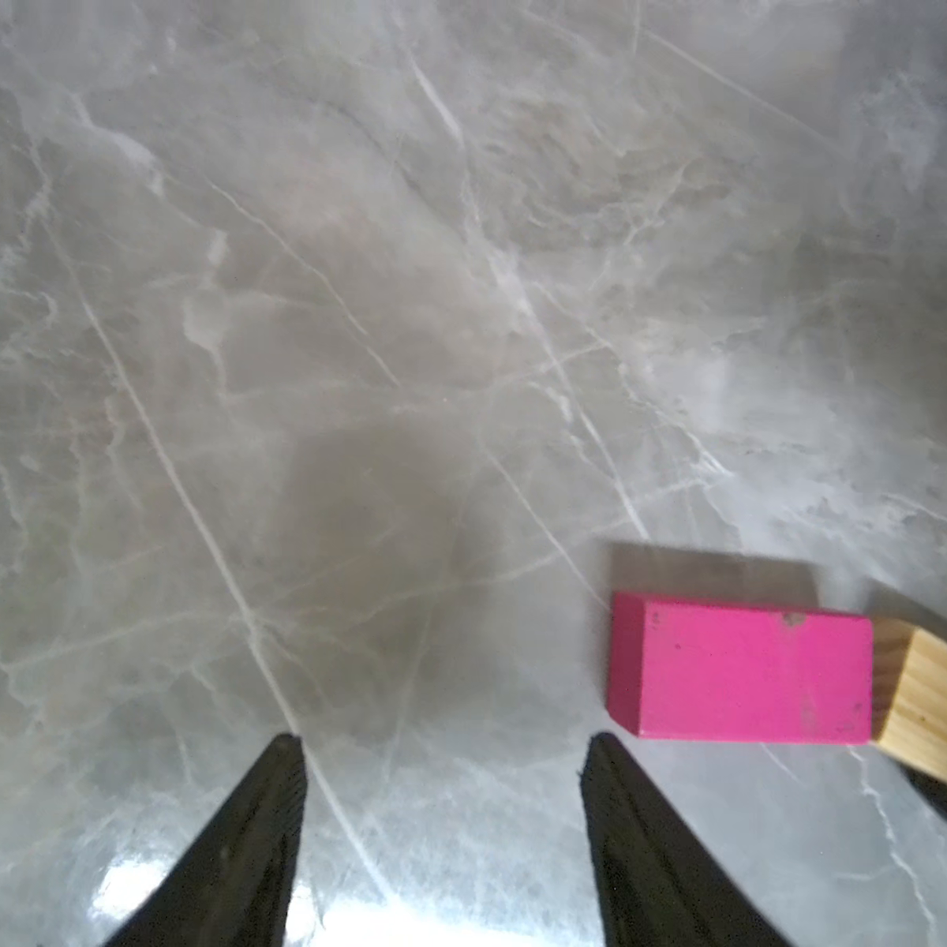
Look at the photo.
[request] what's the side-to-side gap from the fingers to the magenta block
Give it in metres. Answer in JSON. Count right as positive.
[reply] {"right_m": 0.062}
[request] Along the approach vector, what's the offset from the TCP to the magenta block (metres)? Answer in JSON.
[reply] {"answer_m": 0.025}
